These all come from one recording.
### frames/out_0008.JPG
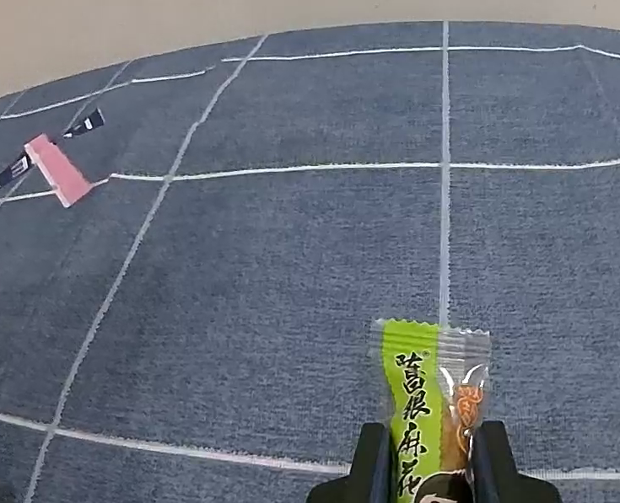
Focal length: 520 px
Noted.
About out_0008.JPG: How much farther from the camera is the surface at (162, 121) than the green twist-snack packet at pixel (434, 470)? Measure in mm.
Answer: Roughly 185 millimeters.
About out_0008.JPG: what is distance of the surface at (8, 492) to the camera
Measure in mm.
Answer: Roughly 139 millimeters.
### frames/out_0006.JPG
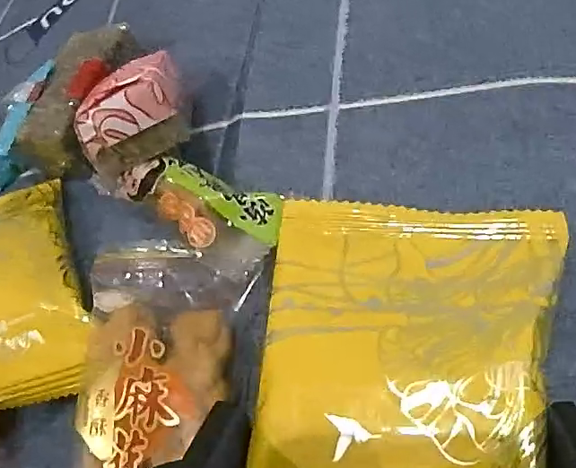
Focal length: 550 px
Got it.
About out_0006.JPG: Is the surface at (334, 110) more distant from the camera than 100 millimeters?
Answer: Yes.
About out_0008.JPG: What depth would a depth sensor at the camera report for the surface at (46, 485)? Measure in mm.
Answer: Roughly 138 millimeters.
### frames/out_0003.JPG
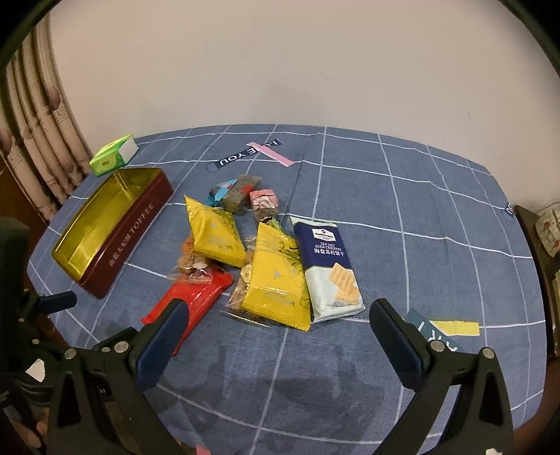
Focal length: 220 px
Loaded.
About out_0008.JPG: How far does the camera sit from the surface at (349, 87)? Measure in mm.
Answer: Roughly 268 millimeters.
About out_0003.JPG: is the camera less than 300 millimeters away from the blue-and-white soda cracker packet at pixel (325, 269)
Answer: Yes.
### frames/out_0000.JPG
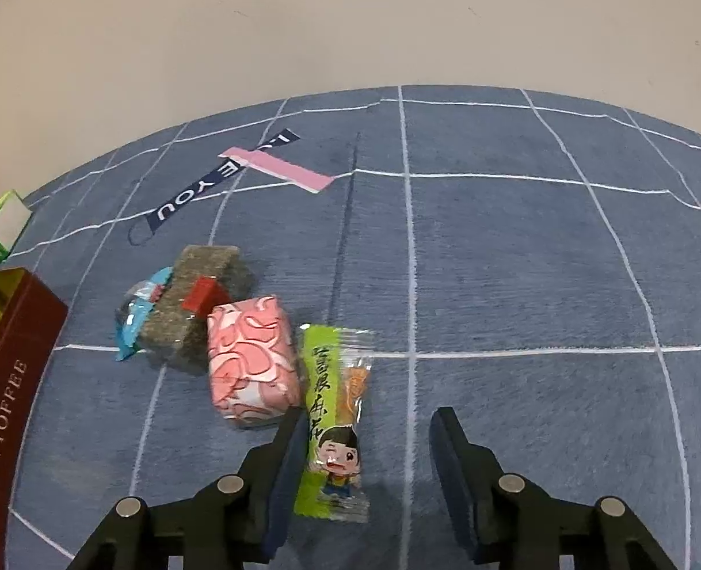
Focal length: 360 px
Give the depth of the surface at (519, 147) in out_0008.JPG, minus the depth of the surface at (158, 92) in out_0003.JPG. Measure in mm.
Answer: -254 millimeters.
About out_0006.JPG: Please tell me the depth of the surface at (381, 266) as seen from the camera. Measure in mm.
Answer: Roughly 126 millimeters.
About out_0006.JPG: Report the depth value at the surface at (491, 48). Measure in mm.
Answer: Roughly 169 millimeters.
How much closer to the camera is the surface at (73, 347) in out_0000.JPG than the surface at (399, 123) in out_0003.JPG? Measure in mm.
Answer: 205 millimeters.
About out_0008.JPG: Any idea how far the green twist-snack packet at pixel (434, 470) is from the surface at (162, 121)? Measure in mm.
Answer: Roughly 248 millimeters.
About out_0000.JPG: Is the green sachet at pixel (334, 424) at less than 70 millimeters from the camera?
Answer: No.
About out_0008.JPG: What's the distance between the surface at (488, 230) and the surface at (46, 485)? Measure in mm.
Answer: Roughly 171 millimeters.
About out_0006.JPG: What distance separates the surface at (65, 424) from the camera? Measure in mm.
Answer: Roughly 160 millimeters.
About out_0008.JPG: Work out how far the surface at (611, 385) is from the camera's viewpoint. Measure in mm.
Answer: Roughly 121 millimeters.
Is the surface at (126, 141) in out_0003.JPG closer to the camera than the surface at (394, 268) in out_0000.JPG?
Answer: No.
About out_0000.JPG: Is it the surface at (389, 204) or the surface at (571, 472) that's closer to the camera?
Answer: The surface at (571, 472).
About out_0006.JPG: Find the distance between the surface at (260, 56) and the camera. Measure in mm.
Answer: Roughly 205 millimeters.
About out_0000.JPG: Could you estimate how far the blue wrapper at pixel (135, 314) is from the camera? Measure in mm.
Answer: Roughly 150 millimeters.
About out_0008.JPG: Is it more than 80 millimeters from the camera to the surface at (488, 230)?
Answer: Yes.
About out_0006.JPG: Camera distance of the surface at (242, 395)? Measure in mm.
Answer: Roughly 140 millimeters.
